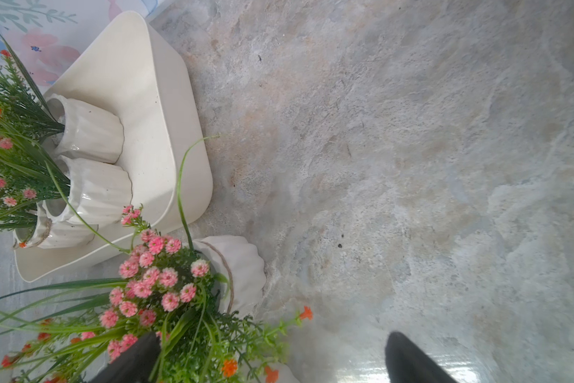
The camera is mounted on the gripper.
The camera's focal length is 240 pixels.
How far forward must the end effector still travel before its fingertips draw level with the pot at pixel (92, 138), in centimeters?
Estimated 30 cm.

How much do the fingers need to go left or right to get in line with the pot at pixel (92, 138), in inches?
Should be 11 in left.

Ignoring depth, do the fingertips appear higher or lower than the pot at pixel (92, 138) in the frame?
In the frame, the fingertips appear lower than the pot at pixel (92, 138).

